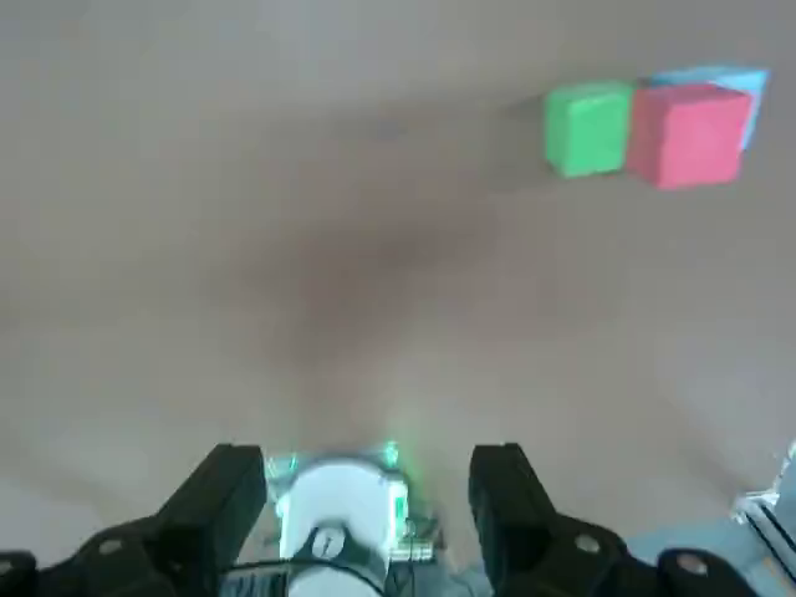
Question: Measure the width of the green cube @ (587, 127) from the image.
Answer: Approx. 7.2 cm

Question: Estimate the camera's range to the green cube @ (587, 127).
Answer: Approx. 38.9 cm

